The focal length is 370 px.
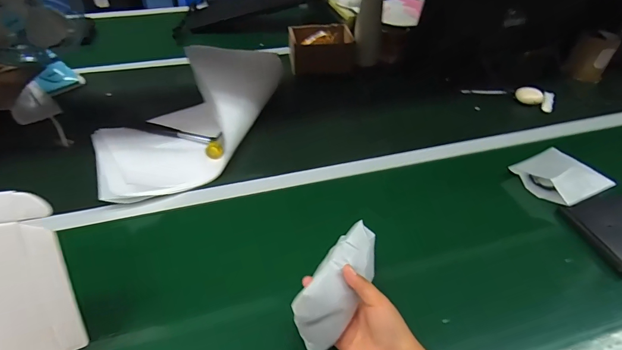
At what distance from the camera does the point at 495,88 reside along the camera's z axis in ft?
2.842

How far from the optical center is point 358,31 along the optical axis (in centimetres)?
91.6

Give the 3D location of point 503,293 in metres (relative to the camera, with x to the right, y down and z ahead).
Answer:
(0.340, 0.210, 0.665)

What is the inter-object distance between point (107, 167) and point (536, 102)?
89.9cm

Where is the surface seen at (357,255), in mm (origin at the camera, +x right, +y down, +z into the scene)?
(54, 92, 430)

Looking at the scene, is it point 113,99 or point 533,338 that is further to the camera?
point 113,99

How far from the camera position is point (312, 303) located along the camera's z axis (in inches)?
14.88

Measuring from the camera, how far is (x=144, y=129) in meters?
0.714

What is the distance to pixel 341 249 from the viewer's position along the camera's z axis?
427mm

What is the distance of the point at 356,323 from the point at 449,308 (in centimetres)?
40.7

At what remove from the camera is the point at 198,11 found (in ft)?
3.852

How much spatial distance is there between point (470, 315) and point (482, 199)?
8.73 inches

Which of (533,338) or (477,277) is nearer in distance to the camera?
(533,338)

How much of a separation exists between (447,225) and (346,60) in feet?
1.598

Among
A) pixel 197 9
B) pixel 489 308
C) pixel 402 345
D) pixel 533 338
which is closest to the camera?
pixel 402 345

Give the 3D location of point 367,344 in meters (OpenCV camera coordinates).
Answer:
(0.059, 0.178, 0.393)

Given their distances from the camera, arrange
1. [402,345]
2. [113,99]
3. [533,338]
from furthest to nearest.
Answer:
[113,99], [533,338], [402,345]

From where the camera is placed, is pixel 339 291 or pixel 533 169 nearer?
pixel 339 291

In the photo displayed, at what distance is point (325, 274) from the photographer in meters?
0.403

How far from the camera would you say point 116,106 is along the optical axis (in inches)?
31.26

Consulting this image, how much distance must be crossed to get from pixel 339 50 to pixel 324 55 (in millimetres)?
39

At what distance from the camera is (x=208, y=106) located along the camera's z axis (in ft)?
2.281

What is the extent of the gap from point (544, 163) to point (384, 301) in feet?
1.558
